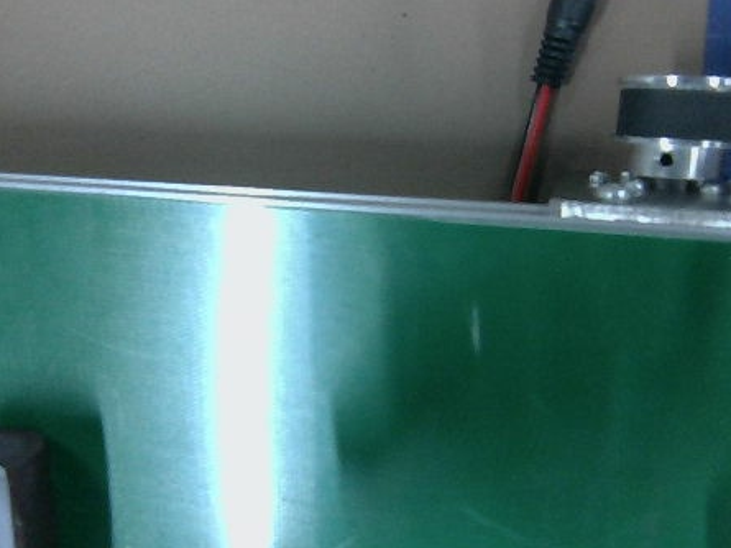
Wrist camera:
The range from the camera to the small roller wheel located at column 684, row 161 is 0.16 metres.
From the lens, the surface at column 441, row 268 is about 0.16 metres away.
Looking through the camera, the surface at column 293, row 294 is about 0.16 metres away.
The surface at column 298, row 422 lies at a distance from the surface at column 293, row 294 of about 0.03 metres.
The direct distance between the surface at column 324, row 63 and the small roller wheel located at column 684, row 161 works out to 0.11 metres.
